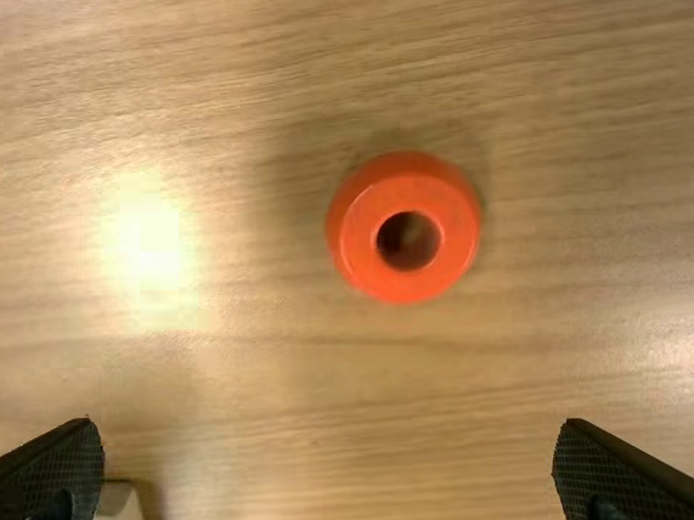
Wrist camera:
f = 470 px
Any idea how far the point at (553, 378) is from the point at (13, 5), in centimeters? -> 20.1 centimeters
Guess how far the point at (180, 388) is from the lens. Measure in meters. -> 0.166 meters
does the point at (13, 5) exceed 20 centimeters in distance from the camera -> No
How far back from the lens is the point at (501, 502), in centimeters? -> 19.3 centimeters
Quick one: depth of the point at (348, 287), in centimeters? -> 15.4 centimeters
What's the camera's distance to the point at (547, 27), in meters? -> 0.128 meters
